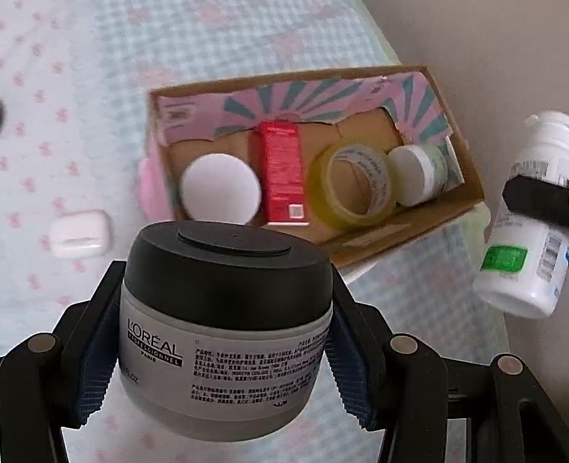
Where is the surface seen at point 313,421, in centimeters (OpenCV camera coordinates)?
(3.6, 19.4, 35.5)

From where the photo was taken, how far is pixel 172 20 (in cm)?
38.7

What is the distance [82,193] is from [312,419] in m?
0.318

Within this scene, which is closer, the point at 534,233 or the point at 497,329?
the point at 534,233

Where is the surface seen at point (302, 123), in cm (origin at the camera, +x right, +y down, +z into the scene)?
(2.1, -12.0, 41.9)

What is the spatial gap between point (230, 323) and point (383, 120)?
1.446 feet

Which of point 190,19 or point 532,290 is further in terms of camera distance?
point 190,19

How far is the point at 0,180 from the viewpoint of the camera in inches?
11.41

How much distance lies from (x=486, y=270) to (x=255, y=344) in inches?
4.83

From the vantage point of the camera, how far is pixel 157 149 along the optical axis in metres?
0.265

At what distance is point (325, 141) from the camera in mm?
426

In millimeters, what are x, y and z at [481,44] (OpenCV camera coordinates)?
(361, -306, 549)

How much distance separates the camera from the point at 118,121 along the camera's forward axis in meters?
0.346

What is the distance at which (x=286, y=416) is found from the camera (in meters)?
0.092

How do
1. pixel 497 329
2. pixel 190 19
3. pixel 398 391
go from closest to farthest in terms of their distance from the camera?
pixel 398 391 < pixel 190 19 < pixel 497 329

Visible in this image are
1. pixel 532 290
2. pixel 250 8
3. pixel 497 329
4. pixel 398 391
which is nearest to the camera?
pixel 398 391

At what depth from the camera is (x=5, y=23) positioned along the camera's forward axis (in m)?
0.305

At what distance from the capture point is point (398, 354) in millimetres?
84

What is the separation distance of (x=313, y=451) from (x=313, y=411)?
0.046m

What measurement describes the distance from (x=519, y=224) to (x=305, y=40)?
393 mm

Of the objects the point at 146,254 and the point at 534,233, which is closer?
the point at 146,254

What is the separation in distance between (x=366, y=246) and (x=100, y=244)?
235 millimetres

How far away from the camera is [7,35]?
1.001 ft
